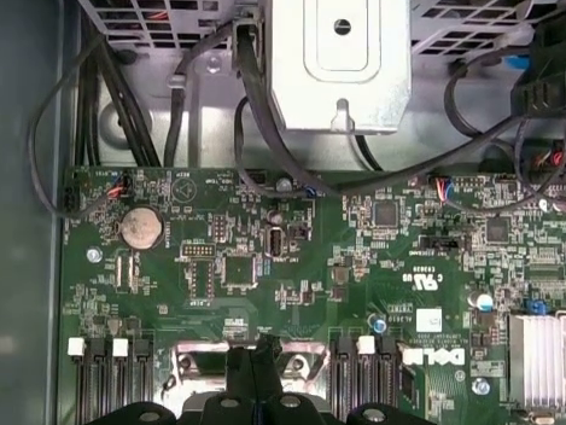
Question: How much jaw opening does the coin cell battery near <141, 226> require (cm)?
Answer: ~2.1cm

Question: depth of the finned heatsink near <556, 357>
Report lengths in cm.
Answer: ~23.5cm

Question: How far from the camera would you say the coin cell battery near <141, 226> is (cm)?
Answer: ~23.5cm

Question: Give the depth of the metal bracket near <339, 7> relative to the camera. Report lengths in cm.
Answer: ~16.5cm

